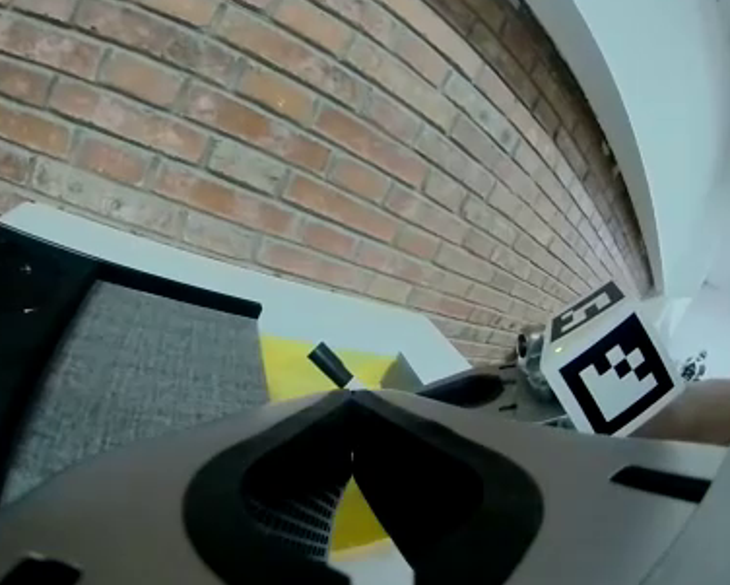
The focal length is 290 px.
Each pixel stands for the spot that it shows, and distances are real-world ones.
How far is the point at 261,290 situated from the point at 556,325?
1.278 ft

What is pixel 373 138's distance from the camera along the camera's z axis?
43.5 centimetres

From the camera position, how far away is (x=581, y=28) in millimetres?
336

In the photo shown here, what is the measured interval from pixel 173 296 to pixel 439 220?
1.667 feet

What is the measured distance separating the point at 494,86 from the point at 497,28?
11.7cm

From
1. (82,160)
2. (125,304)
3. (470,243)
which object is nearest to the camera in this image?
(125,304)

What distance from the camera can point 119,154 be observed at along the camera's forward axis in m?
0.292

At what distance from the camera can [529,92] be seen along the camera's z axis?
0.505m

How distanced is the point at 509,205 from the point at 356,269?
41.4 cm

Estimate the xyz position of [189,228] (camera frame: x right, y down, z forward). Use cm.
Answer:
(-26.6, -9.2, 39.0)

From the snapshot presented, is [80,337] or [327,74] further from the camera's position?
[327,74]

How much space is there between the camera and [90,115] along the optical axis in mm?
247

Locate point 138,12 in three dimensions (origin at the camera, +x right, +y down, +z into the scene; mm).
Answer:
(-283, -341, 203)

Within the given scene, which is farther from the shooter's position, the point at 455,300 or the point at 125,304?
the point at 455,300

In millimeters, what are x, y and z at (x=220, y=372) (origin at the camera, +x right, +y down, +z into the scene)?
(-100, 58, 192)

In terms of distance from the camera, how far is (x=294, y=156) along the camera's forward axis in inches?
15.73

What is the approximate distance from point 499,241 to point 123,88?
2.669 feet

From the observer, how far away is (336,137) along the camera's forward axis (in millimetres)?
409

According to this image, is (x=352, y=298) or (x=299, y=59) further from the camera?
(x=352, y=298)

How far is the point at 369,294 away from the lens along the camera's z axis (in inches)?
24.13

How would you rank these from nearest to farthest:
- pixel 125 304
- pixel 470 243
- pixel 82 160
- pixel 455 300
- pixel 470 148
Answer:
pixel 125 304, pixel 82 160, pixel 470 148, pixel 470 243, pixel 455 300

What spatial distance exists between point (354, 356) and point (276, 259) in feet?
0.765

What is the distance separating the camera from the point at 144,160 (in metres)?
0.312
